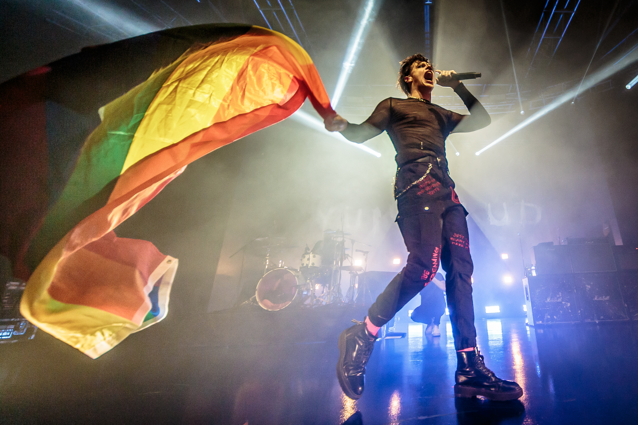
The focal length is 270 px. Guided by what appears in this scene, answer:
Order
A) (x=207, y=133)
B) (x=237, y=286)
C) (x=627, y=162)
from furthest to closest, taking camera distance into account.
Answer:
1. (x=627, y=162)
2. (x=237, y=286)
3. (x=207, y=133)

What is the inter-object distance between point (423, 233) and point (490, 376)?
58cm

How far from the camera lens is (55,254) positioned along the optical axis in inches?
35.5

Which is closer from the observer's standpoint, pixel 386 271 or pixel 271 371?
pixel 271 371

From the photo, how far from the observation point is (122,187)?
40.7 inches

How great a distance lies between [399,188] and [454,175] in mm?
8412

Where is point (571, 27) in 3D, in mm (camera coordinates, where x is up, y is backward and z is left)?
(3252, -4680, -4423)

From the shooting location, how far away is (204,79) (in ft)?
4.24

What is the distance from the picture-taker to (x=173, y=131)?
117 centimetres

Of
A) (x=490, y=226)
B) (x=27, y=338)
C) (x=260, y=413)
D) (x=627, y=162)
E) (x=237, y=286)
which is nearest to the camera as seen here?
(x=260, y=413)

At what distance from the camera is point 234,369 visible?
164 cm

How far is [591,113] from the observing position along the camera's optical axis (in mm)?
6098

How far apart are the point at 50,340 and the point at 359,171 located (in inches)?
293

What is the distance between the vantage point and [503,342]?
2.36 meters

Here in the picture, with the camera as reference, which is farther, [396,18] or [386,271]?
[386,271]

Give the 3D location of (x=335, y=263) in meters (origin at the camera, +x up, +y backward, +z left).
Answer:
(-0.93, -4.81, -0.29)

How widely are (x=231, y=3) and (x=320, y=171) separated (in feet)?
13.1

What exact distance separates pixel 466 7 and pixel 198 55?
477 centimetres

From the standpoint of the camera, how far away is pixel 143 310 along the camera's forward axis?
40.2 inches

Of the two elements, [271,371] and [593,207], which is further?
[593,207]

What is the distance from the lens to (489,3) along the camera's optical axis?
4219 mm

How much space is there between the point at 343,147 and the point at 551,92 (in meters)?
5.00

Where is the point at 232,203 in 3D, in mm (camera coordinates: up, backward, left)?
(138, -3891, 1260)
